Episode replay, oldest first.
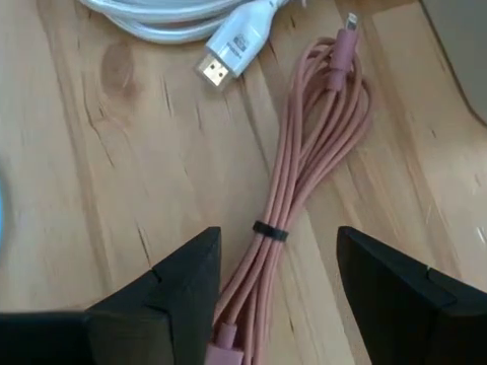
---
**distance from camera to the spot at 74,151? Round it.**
15 centimeters.

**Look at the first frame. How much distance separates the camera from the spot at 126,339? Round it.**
4 centimeters.

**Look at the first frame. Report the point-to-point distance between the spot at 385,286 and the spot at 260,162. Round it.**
8 centimeters.

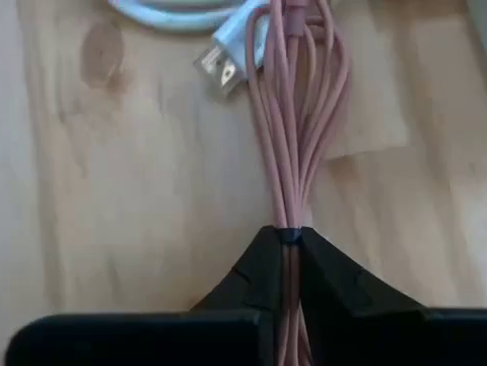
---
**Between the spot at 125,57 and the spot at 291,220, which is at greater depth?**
The spot at 125,57.

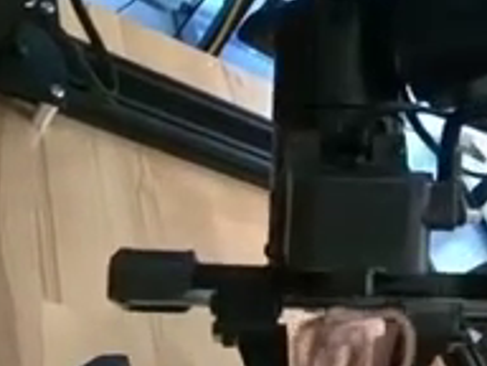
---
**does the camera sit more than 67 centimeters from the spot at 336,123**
No.

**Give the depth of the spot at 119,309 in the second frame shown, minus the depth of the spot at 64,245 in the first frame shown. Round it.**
-3 centimeters.

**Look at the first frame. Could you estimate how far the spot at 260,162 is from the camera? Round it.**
14 centimeters.

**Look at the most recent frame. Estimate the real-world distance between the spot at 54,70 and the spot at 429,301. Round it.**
32 centimeters.

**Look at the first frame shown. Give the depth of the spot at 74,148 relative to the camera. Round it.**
15 centimeters.

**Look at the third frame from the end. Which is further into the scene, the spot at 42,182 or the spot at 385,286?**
The spot at 42,182.

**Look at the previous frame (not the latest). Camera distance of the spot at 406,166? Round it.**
12 centimeters.

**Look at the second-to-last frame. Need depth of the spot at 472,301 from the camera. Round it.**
11 centimeters.

